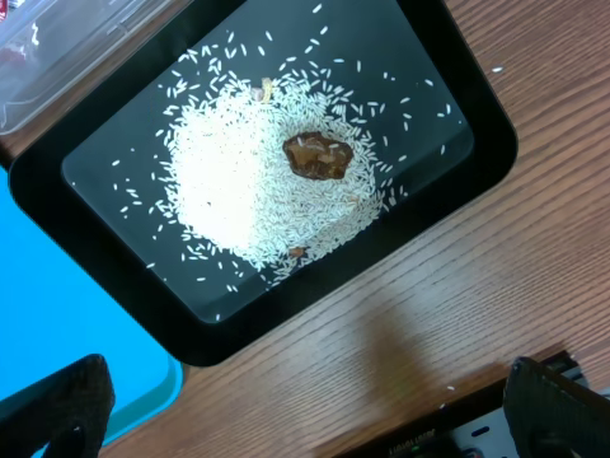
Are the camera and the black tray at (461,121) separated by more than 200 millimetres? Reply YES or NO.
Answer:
YES.
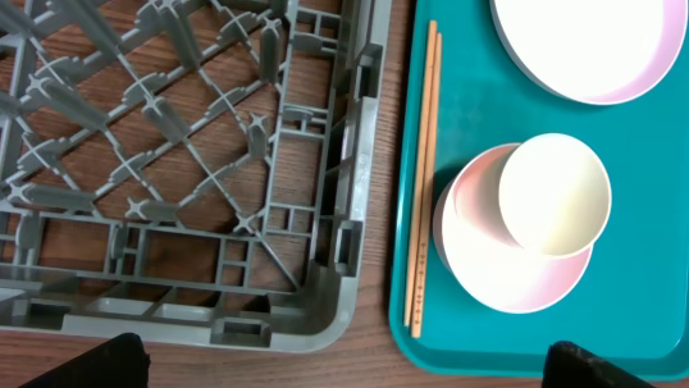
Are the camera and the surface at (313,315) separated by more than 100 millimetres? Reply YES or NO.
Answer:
YES.
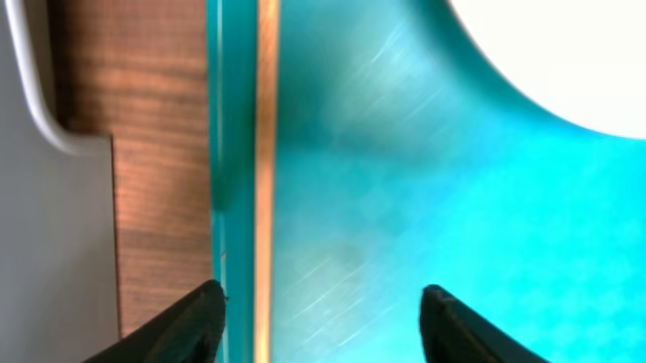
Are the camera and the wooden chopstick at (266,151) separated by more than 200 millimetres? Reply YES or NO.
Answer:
NO.
